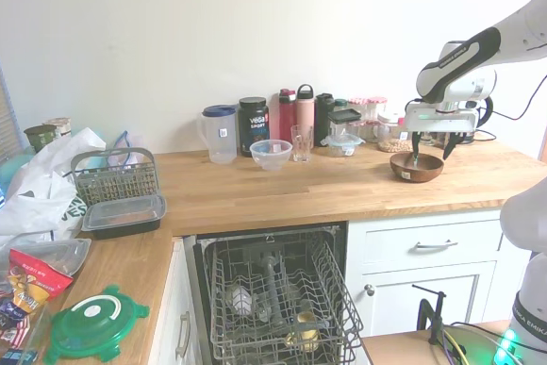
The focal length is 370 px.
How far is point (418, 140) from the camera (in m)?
1.09
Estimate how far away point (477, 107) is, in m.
1.00
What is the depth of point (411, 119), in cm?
105.2
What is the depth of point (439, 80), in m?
0.85
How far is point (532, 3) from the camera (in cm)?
66.8
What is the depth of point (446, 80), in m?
0.83
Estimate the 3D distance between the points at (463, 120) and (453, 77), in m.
0.28
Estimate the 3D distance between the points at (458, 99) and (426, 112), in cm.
14.2
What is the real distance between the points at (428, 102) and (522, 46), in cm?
24.3
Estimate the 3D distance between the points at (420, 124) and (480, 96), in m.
0.18
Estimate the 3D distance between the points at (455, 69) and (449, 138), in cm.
34.1
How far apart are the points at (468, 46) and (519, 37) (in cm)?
9.5
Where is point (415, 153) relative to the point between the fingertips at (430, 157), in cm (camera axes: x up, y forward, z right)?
1.4, -1.6, -5.3
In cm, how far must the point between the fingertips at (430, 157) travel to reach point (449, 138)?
7.8
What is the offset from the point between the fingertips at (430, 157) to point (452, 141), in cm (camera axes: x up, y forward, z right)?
4.8, -4.7, 4.1
